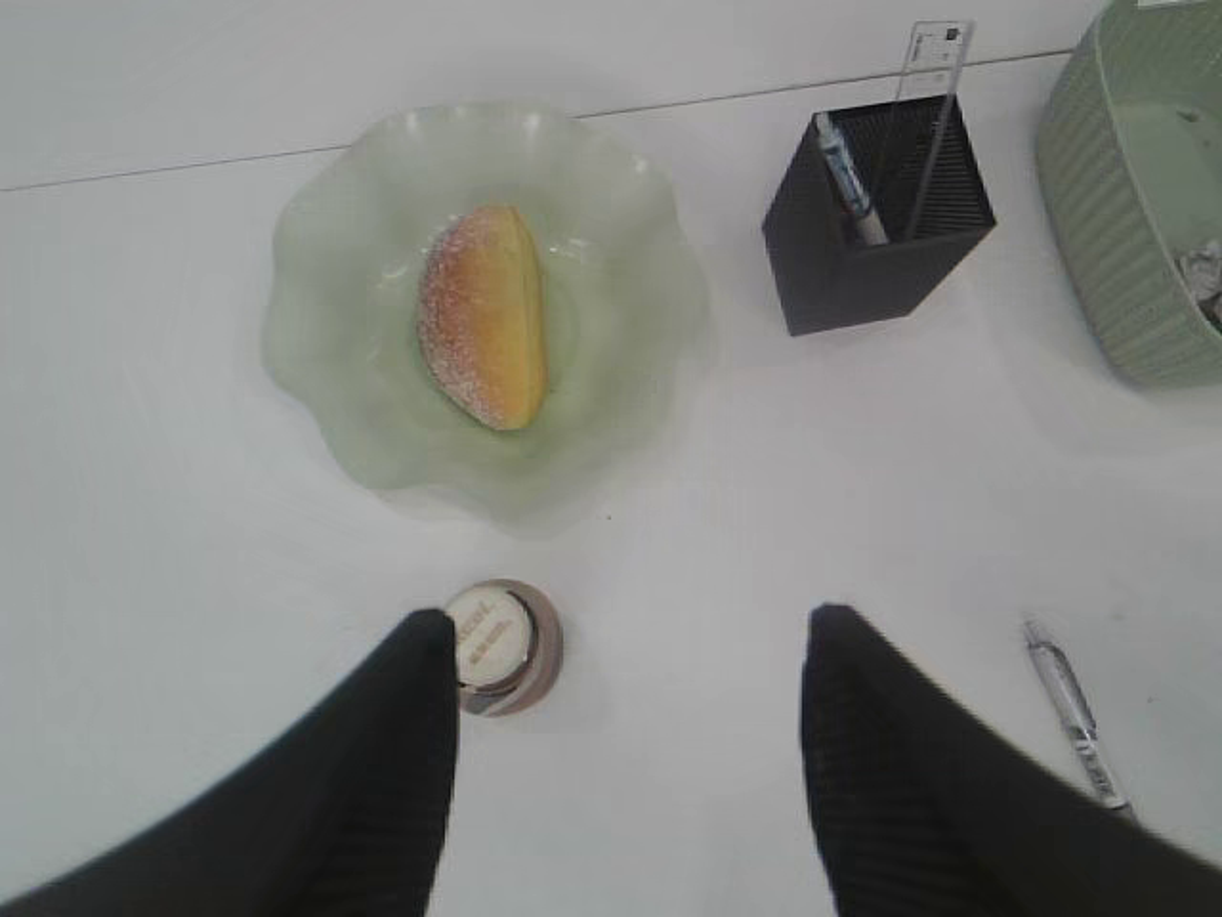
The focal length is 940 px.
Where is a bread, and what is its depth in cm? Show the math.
Position in the image: (491, 316)
Edges: (473, 212), (487, 429)
Size in the image = sqrt((487 - 473)^2 + (429 - 212)^2) = 217 px
Real size: about 11.1 cm
Distance from the camera = focal length * real size / size in the image = 940 * 11.1 / 217 = 48.1 cm
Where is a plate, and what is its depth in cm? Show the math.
Position in the image: (335, 383)
Edges: (322, 433), (658, 168)
Size in the image = sqrt((658 - 322)^2 + (433 - 168)^2) = 428 px
Real size: about 21.9 cm
Distance from the camera = focal length * real size / size in the image = 940 * 21.9 / 428 = 48.1 cm
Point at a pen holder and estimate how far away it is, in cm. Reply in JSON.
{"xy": [869, 268], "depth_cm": 44.7}
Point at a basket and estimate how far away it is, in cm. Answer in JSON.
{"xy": [1127, 191], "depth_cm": 46.5}
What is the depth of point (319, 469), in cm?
49.5
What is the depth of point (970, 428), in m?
0.519
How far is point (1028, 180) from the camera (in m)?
0.564
